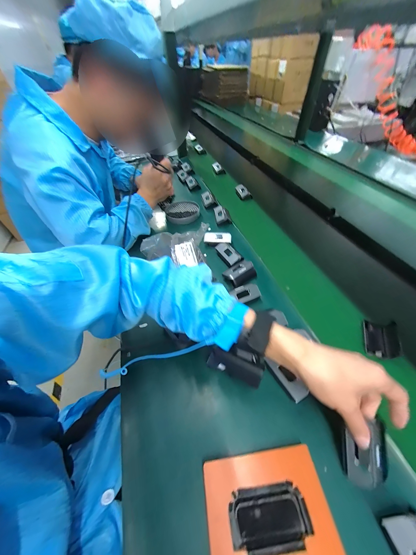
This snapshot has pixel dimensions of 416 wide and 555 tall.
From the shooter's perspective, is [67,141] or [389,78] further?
[389,78]

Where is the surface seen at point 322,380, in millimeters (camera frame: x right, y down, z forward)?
(127, 114, 221)

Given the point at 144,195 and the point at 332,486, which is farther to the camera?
the point at 144,195

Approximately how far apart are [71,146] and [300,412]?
74.4cm

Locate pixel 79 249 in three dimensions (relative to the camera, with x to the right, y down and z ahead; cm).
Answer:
(-16.3, -3.5, 25.3)

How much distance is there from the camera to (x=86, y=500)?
12.46 inches

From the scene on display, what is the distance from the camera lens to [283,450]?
0.858ft

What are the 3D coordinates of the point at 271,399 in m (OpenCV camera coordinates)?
(0.102, 0.197, 0.321)

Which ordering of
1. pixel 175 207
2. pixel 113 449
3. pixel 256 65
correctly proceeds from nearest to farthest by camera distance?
pixel 113 449 < pixel 175 207 < pixel 256 65

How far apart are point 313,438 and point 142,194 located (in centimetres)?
68.7

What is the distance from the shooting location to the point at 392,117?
1.246 meters

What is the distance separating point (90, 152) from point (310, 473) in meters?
0.815

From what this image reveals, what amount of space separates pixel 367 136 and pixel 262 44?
1.003 m

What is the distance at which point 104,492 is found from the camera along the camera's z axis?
33.5cm

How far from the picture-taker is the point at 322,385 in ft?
0.727

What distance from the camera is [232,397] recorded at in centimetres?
32.3

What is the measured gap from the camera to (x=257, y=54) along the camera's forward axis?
151.8 centimetres

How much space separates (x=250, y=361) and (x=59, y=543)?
0.312 meters

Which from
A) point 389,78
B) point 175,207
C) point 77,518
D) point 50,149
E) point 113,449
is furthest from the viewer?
point 389,78

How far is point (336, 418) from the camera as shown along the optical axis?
290 millimetres

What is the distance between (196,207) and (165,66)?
14.75 inches

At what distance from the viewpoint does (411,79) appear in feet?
4.002
